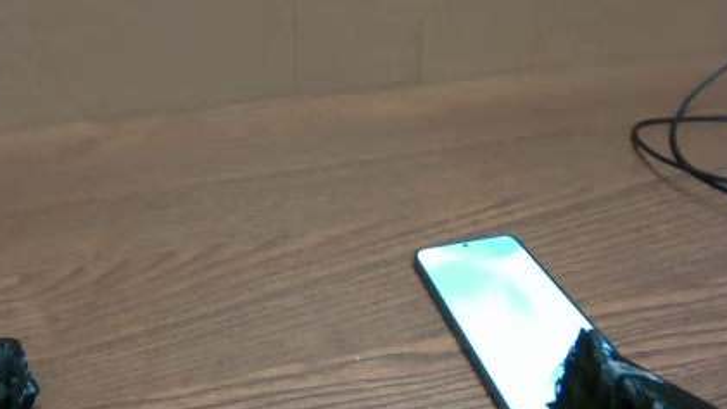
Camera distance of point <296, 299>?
13.8 inches
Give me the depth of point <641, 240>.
16.4 inches
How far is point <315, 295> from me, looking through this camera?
13.9 inches
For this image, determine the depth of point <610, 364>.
3.6 inches
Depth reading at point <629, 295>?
14.5 inches
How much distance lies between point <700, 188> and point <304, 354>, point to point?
14.1 inches
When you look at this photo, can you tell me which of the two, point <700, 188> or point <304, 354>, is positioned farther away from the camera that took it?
Point <700, 188>
